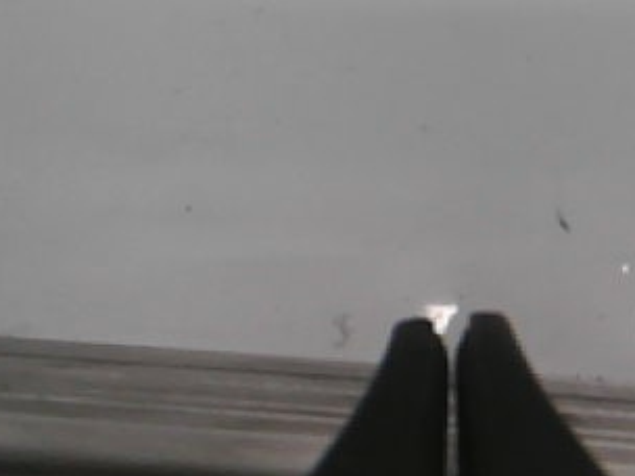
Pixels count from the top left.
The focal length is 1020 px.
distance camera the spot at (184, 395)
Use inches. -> Roughly 7.2 in.
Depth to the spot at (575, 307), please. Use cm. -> 16.7 cm, roughly.
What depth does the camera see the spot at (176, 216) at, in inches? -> About 7.2 in from the camera.
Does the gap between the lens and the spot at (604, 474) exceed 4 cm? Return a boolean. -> True
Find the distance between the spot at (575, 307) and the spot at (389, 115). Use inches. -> 1.8 in or so.
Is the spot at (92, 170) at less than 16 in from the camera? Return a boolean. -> True
